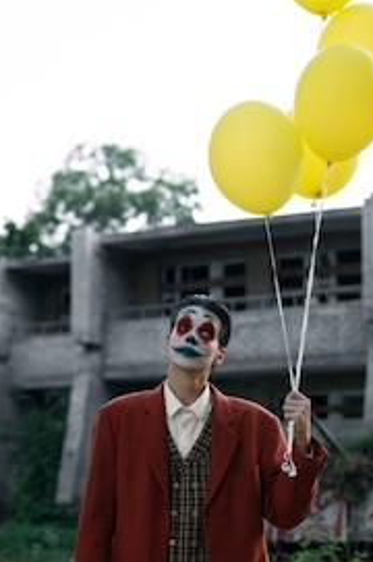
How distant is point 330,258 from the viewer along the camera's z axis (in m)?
24.1

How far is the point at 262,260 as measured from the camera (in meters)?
24.7

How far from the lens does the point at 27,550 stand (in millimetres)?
20968

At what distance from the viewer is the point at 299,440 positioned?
3496mm

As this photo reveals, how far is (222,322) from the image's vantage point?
12.4ft

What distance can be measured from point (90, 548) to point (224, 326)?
843 millimetres

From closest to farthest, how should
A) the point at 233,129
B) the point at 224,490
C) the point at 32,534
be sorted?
1. the point at 224,490
2. the point at 233,129
3. the point at 32,534

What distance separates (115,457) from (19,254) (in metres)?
29.7

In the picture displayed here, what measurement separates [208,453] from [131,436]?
0.25 metres

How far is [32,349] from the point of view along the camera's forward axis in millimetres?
25758

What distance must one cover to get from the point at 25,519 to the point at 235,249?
23.9 feet

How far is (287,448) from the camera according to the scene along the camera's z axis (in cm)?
364

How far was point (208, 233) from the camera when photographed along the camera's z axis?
23.4m

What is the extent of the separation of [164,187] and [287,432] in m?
40.7

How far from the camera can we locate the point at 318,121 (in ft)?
15.1

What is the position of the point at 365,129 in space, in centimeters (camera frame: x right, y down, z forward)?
(72, -60, 464)

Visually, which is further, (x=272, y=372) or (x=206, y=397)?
(x=272, y=372)

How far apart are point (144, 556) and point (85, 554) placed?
0.20m

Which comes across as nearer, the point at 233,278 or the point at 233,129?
the point at 233,129

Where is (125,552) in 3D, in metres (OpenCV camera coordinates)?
(-0.19, 0.84, 3.51)

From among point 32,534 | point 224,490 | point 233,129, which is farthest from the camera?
point 32,534

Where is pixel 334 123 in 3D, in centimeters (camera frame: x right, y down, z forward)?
(59, -62, 458)

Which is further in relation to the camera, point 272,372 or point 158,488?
point 272,372
